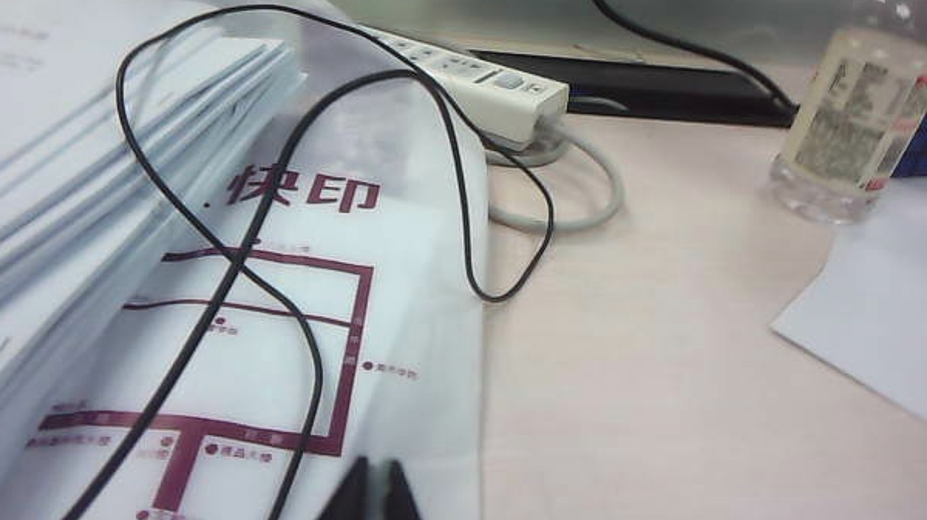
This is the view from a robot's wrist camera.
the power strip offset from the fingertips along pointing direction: 347 mm
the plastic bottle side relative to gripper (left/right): Right
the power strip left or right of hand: Right
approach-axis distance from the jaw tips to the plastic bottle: 310 mm
